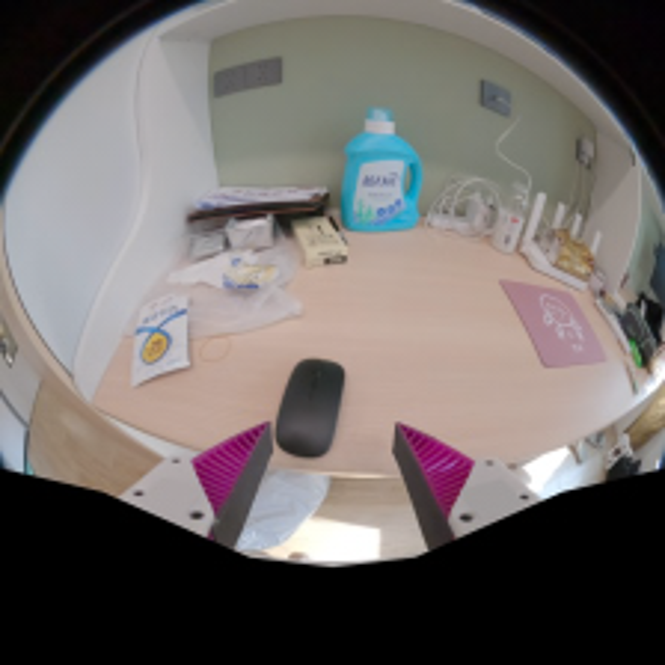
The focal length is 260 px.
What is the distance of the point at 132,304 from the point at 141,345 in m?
0.11

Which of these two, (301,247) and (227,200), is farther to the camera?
(227,200)

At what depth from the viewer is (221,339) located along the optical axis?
1.064 feet

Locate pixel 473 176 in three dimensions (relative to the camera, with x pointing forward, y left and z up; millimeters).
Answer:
(500, -359, 396)

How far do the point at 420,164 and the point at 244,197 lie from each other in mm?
394

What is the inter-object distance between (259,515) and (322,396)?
0.57m

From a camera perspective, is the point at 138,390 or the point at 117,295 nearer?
the point at 138,390

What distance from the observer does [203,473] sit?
0.09 metres

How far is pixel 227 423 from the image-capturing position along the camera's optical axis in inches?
9.73

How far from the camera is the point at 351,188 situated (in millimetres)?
457

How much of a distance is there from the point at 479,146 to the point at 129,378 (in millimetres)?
848

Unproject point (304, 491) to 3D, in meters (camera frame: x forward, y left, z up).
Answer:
(0.657, 0.084, -0.470)

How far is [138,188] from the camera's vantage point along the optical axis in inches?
11.69

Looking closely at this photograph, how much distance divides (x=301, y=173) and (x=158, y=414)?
58.9 cm

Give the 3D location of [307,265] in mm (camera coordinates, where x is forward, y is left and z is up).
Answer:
(424, 43, 110)

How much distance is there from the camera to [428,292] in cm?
39.3

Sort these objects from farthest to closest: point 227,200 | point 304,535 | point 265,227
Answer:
point 304,535 → point 227,200 → point 265,227

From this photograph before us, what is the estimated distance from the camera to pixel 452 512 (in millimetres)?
65

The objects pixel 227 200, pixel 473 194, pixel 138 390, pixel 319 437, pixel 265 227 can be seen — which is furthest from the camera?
pixel 473 194

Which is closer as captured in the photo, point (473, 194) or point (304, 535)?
point (473, 194)

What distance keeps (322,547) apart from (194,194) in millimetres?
1158

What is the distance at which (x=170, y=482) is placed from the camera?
0.07 meters

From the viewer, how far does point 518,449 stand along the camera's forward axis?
21.5 cm
